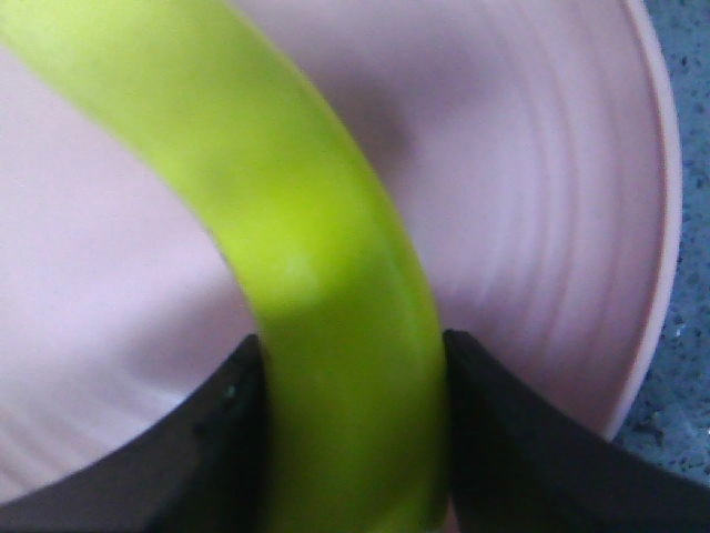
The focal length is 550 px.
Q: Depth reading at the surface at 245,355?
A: approximately 4.0 inches
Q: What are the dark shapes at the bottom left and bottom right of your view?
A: Your gripper's fingers
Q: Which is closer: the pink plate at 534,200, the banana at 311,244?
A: the banana
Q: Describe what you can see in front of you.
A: A curved yellow-green object that looks like a banana is seen close up over a pale pink plate on a dark speckled surface, with dark gripper fingers on either side of it at the bottom.
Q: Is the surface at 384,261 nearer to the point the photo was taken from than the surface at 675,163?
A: yes
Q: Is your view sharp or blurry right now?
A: It is quite blurry, especially on the closest things, while the speckled surface at the right is somewhat clearer.
